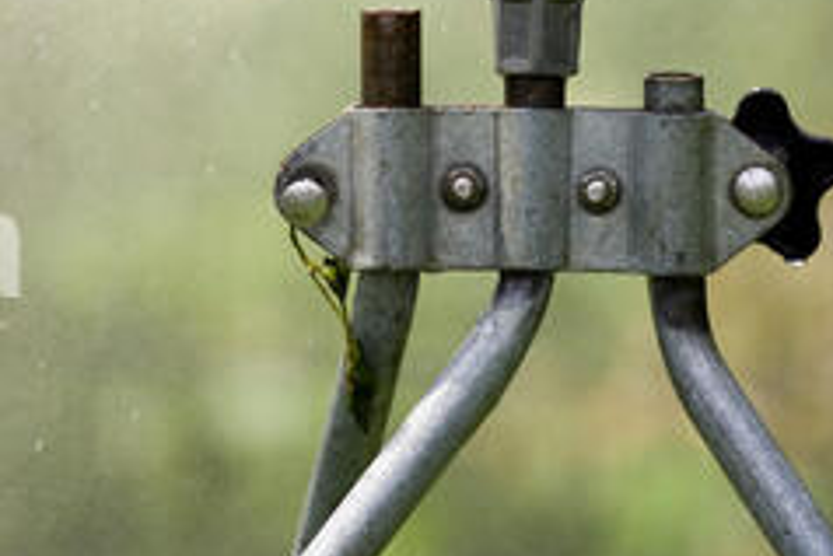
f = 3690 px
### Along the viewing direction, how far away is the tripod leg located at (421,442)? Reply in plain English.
Measured from the camera, the tripod leg located at (421,442) is 144.6 cm away.

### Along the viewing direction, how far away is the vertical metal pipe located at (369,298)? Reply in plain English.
Measured from the camera, the vertical metal pipe located at (369,298) is 149.8 cm away.

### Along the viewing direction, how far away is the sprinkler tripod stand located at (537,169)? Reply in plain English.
Measured from the camera, the sprinkler tripod stand located at (537,169) is 148.1 cm away.

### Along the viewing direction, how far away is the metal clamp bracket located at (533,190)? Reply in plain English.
Measured from the camera, the metal clamp bracket located at (533,190) is 148.1 cm away.

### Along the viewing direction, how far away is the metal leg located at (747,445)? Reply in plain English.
Measured from the camera, the metal leg located at (747,445) is 144.9 cm away.

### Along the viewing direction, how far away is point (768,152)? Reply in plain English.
Measured from the camera, point (768,152) is 149.6 cm away.

